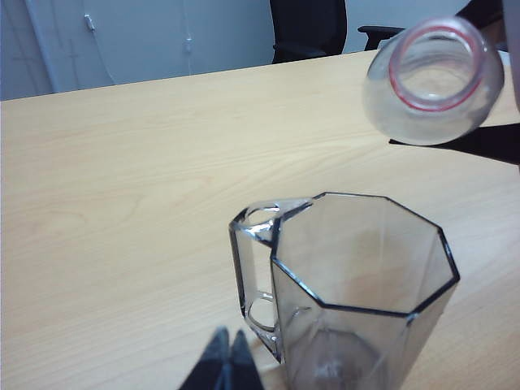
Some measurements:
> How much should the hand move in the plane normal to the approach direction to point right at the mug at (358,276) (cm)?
right: 6.3 and down: 6.9
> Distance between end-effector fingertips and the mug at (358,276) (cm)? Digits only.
14.0
